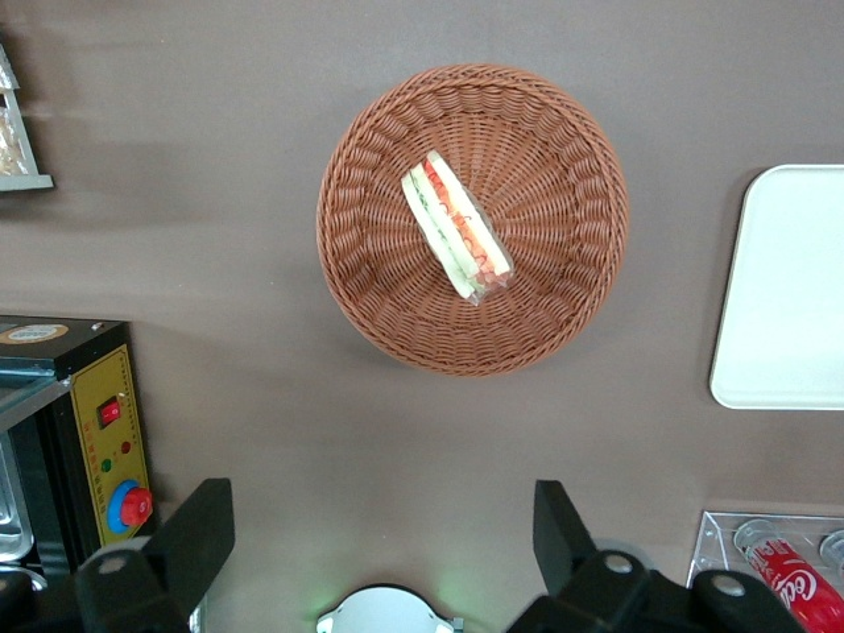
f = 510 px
gripper tip distance to the basket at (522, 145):
0.416 metres
